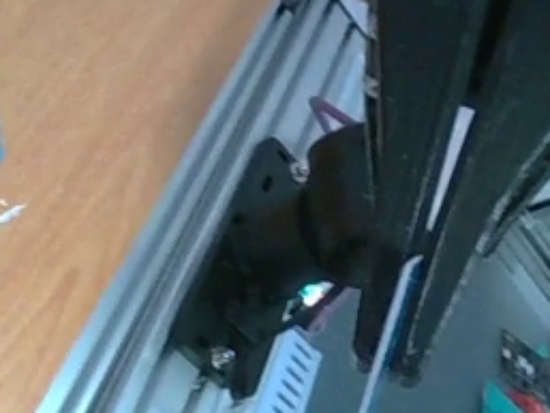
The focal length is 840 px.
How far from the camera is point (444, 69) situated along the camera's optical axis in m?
0.14

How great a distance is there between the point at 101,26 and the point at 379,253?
0.45 m

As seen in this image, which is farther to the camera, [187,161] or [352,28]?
[352,28]

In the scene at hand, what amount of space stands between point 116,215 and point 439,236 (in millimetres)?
391

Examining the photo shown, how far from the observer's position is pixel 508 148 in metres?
0.14

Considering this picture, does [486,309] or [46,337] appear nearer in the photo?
[46,337]

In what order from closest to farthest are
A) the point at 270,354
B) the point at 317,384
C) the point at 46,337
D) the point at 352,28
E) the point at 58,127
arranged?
the point at 46,337 < the point at 58,127 < the point at 270,354 < the point at 317,384 < the point at 352,28

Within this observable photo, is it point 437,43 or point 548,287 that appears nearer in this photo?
point 437,43

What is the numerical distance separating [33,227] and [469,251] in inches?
14.35

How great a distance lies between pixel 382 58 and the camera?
0.14 metres

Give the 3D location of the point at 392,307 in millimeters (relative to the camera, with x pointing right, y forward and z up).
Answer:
(20, 138, -17)

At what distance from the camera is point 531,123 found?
0.14m

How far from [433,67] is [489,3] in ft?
0.05

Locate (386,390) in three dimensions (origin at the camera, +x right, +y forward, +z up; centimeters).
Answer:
(8.8, 64.5, -14.5)

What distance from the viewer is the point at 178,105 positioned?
0.59 m

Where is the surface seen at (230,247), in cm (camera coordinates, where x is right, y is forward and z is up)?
(-2.9, 55.6, -2.7)

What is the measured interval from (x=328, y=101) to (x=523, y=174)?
60.0 cm

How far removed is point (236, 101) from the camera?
639mm

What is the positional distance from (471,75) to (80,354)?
0.36m

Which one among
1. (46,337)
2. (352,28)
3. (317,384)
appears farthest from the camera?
(352,28)

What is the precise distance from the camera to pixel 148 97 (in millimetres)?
567

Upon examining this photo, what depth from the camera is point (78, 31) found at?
0.54 m

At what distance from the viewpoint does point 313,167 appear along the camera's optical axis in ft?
1.69
